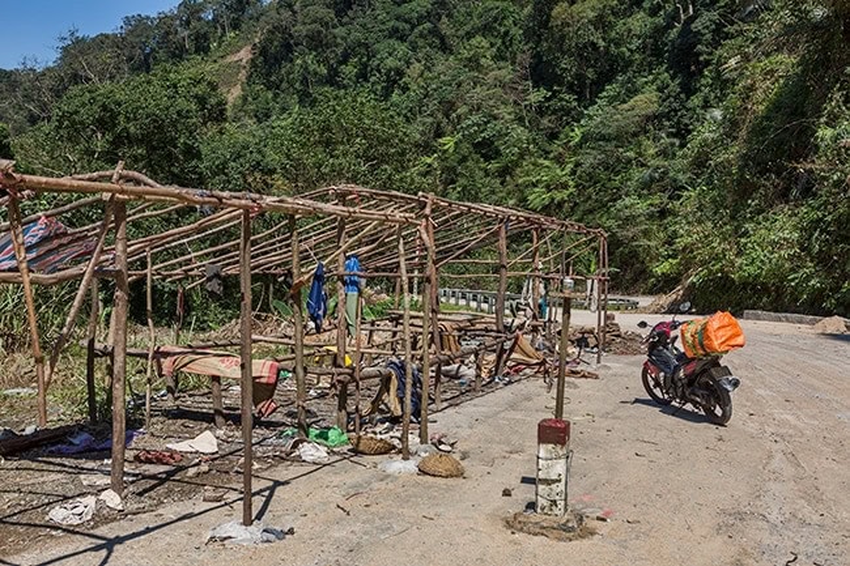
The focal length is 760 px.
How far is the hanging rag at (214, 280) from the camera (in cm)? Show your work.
Opposite edges: (217, 264), (215, 295)
Actual span ≈ 34.2 cm
Span in the image = √((217 − 215)² + (295 − 264)²) = 31 px
Distance from the camera = focal length × actual span ÷ span in the image = 760 × 34.2 ÷ 31 = 838.5 cm
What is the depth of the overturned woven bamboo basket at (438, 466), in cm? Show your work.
Opposite edges: (417, 465), (465, 472)
Actual span ≈ 41.6 cm
Span in the image = √((465 − 417)² + (472 − 465)²) = 49 px
Distance from the camera = focal length × actual span ÷ span in the image = 760 × 41.6 ÷ 49 = 645.2 cm
